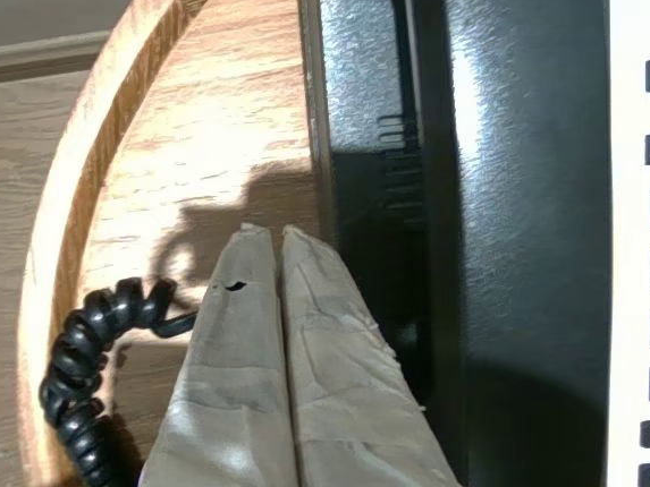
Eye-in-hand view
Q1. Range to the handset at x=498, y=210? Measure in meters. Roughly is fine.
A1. roughly 0.16 meters

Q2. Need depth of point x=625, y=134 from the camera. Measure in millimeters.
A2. roughly 194 millimeters

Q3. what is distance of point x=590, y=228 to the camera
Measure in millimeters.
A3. roughly 159 millimeters

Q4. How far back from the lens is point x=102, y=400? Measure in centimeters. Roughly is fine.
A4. roughly 22 centimeters

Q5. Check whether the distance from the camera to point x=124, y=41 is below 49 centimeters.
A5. yes

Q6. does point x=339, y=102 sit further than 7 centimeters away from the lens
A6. yes

